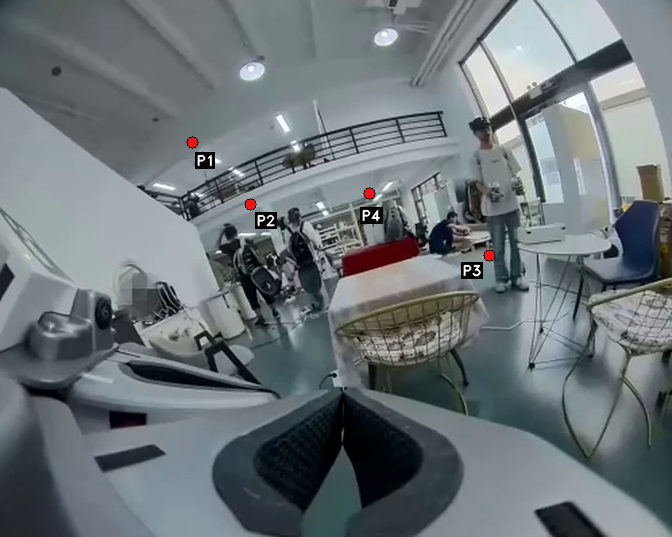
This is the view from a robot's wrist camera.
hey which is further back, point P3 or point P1 Point P1
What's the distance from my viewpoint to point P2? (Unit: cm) 501 centimeters
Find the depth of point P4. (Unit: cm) 575 centimeters
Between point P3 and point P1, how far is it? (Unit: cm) 700 centimeters
